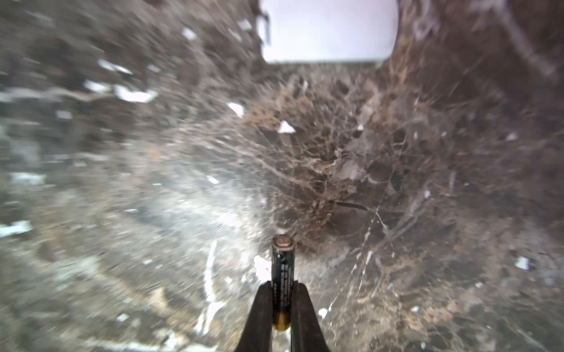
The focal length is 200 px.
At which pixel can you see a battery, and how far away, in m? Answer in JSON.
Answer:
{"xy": [283, 267], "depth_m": 0.079}

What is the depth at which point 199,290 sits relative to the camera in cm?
13.3

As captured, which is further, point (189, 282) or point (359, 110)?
point (189, 282)

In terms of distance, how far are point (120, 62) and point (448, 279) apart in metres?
0.217

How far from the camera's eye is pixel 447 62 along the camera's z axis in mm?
93

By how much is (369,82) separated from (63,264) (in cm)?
22.4

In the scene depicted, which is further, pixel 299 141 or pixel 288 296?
pixel 299 141

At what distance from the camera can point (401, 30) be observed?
92mm

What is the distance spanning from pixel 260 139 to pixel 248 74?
31 millimetres

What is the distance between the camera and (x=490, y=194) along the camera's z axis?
104 mm

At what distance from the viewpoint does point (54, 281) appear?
0.142 meters

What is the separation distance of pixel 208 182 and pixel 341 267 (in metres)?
0.093

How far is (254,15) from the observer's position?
0.096 metres

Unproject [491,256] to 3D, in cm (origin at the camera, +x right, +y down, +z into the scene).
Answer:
(11.9, 3.9, 11.1)

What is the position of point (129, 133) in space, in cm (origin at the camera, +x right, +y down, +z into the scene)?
(-8.6, -2.6, 11.4)

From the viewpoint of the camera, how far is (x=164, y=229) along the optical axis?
12.5 centimetres

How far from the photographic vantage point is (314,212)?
11.4 cm

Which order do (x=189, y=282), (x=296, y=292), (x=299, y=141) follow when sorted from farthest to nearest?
1. (x=189, y=282)
2. (x=299, y=141)
3. (x=296, y=292)
